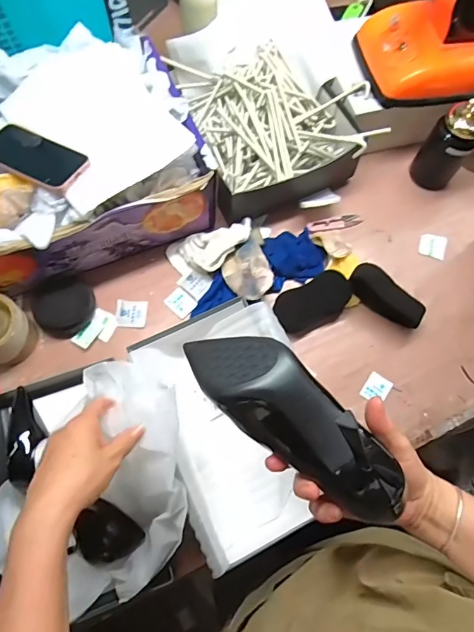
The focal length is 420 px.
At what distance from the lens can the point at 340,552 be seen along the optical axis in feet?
1.32

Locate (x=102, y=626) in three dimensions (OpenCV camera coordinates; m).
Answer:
(-0.317, 0.734, 0.983)

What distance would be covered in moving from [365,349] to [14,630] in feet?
1.80

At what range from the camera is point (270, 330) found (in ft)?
1.86

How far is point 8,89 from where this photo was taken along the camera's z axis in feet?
1.99

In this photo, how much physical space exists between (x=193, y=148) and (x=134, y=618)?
3.562ft

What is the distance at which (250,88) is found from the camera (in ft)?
2.39

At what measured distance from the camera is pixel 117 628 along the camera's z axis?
996mm

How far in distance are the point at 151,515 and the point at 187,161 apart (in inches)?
19.62

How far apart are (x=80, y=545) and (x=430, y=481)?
409 millimetres

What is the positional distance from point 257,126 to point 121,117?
0.743 feet

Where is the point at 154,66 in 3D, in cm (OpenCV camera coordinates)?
(-12.9, -39.1, 65.2)

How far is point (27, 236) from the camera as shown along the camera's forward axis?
55.6 centimetres

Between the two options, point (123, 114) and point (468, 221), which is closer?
point (123, 114)

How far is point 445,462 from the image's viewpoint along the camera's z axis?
86.6 centimetres

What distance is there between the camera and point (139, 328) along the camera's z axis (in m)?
0.66

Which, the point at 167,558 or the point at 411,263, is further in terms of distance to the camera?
the point at 411,263

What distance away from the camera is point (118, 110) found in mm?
623

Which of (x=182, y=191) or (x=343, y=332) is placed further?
(x=343, y=332)

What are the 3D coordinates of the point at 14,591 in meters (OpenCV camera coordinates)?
(-0.156, 0.194, 0.293)

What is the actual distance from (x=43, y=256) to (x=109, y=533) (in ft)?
1.26

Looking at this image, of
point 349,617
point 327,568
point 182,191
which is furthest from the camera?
point 182,191

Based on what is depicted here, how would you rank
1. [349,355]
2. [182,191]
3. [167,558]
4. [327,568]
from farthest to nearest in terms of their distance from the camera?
[349,355] > [182,191] > [167,558] > [327,568]
